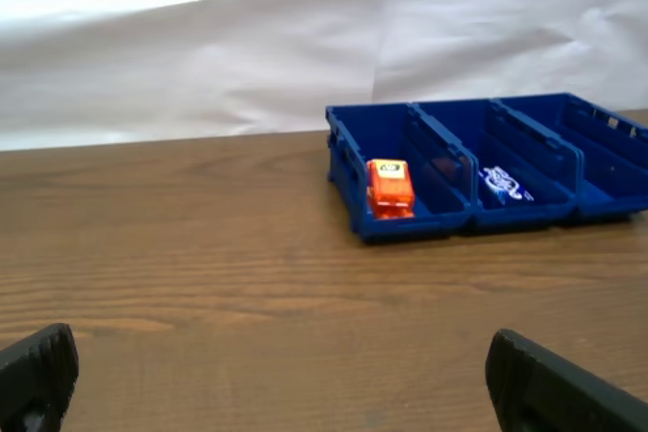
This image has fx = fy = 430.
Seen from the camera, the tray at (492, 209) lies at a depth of 0.381 m.
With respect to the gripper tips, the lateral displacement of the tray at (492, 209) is 0.180 m to the right.
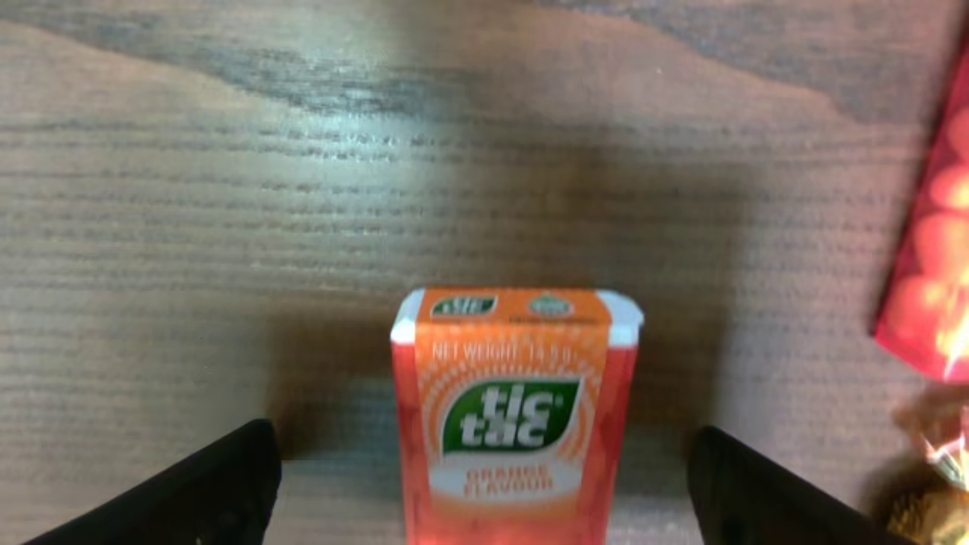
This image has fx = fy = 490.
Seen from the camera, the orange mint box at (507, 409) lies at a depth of 0.078 m.
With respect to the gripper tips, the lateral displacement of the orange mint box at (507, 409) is 0.006 m to the right.
